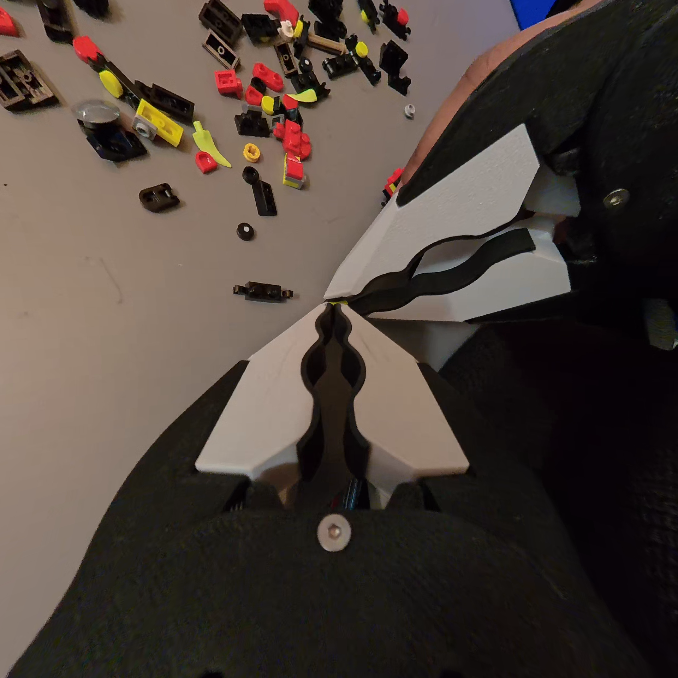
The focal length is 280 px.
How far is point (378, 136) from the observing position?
19.2 cm

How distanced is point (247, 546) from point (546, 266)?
12.5cm

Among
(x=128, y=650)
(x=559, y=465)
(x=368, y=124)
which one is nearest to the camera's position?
(x=128, y=650)

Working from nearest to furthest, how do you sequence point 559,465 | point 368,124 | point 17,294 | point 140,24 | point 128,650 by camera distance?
1. point 128,650
2. point 17,294
3. point 140,24
4. point 559,465
5. point 368,124

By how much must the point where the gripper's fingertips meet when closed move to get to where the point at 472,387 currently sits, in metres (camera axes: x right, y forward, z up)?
(0.091, 0.042, -0.048)

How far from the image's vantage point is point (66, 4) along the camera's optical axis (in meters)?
0.11

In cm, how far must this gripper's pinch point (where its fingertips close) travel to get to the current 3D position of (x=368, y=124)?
13.4

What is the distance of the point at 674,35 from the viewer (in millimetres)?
60

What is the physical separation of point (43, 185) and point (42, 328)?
0.175ft

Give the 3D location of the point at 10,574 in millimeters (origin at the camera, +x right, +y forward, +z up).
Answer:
(-109, 95, -78)

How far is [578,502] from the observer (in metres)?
0.14

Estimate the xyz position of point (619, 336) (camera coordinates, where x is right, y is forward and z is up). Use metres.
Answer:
(0.214, 0.217, 0.002)

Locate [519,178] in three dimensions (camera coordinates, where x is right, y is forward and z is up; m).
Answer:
(0.056, 0.088, 0.050)

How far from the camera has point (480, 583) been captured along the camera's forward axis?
45mm

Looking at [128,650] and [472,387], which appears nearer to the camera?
[128,650]

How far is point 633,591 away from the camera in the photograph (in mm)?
112

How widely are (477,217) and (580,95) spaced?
0.04 metres

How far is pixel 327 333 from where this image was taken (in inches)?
4.89

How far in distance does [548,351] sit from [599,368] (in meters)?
0.03

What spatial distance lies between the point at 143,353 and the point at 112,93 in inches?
4.20

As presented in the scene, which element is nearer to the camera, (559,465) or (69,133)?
(69,133)

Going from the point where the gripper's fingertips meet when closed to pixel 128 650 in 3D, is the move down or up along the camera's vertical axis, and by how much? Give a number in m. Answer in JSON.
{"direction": "down", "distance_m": 0.056}

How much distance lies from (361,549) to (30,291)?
13.7cm

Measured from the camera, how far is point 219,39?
13.6 centimetres

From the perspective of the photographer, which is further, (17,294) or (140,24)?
(140,24)

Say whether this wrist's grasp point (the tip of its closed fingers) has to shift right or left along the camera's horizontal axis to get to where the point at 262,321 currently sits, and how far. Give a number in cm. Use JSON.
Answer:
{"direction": "left", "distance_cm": 3.9}

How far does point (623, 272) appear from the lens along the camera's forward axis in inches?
3.94
